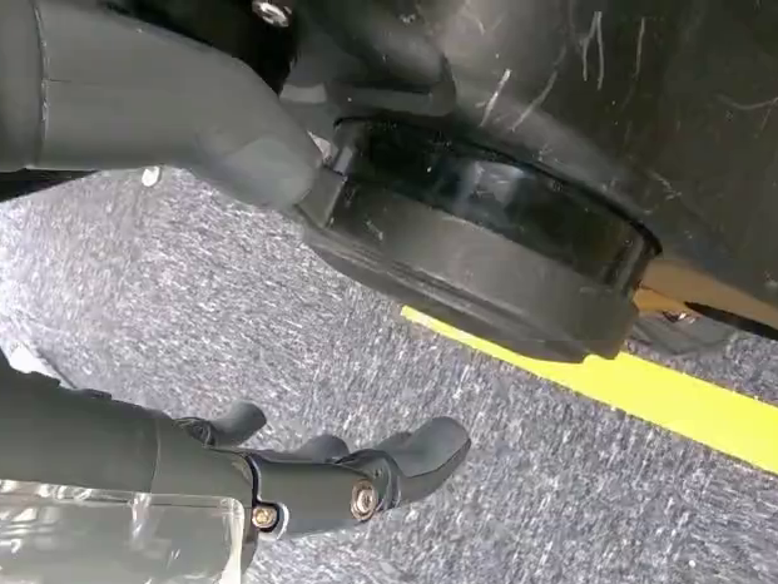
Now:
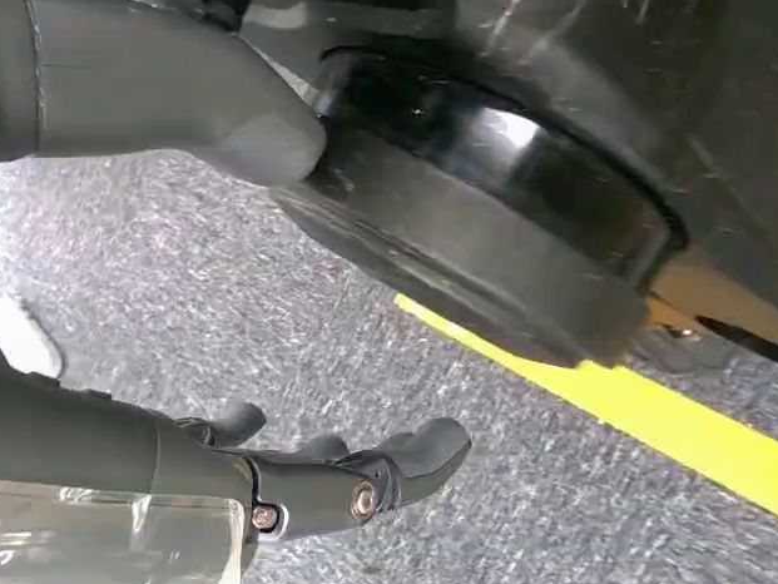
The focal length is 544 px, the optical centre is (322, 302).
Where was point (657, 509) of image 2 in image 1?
[677, 488]
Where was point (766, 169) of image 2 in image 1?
[716, 185]
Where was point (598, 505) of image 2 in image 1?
[620, 490]
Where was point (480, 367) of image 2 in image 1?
[491, 369]
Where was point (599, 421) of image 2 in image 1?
[612, 408]
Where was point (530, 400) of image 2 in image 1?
[543, 395]
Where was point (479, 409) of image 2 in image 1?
[494, 409]
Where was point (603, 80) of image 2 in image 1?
[576, 136]
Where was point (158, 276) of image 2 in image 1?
[169, 312]
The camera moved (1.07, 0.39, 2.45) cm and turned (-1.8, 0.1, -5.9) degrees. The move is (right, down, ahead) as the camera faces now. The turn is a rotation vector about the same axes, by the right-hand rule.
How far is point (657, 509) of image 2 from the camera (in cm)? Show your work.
In image 1: (677, 488)
Lens distortion: small
Without the rotation = (677, 488) rotated by (1.8, -0.1, 5.9) degrees = (652, 504)
Shift in x = 652 - 657 = -5 px, too small to triangulate
Depth ≈ 48.6 cm
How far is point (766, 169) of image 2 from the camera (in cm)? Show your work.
In image 1: (716, 185)
Lens distortion: small
Without the rotation = (716, 185) rotated by (1.8, -0.1, 5.9) degrees = (728, 209)
Shift in y = 209 - 169 = 40 px
Pixels from centre = 209 - 302 = -93 px
Depth = (focal length · move down - pixels from centre · move ahead) / shift = (544 · 0.39 - (-93) · 2.45) / 40 = (212.16 - (-227.85)) / 40 = 440.01 / 40 = 11.0 cm
